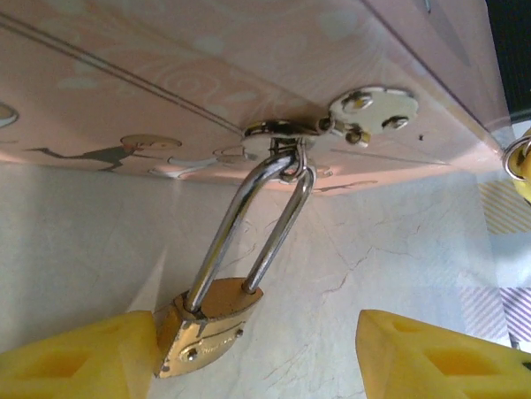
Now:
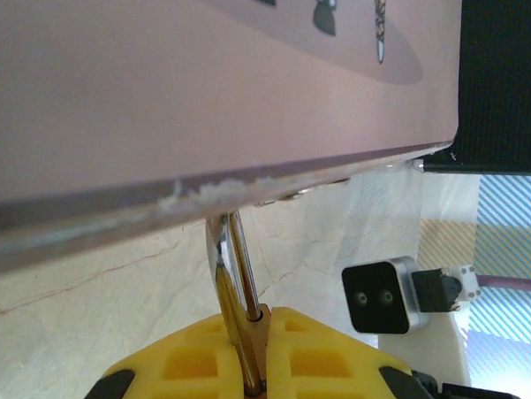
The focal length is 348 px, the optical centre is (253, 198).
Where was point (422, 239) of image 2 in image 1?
[486, 204]
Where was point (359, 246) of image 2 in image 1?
[423, 221]
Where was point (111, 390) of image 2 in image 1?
on the gripper
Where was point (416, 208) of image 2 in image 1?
[471, 173]
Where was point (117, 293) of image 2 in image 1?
hidden
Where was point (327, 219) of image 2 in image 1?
[385, 200]
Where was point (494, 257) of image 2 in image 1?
out of view
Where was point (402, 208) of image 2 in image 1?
[456, 176]
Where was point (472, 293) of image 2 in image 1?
out of view
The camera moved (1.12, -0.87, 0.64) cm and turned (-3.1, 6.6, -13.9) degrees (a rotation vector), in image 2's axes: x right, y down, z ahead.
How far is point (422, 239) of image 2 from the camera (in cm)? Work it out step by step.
Same point in image 1: (486, 204)
Lens distortion: small
With the camera's turn undone = (486, 204) rotated by (3.1, -6.6, 13.9) degrees = (426, 233)
Shift in y = 233 - 239 = -6 px, too small to triangulate
Depth by eye: about 61.4 cm
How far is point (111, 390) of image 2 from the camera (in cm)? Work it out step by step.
Same point in image 1: it moves with the camera, so can't triangulate
Depth by eye: about 5.7 cm
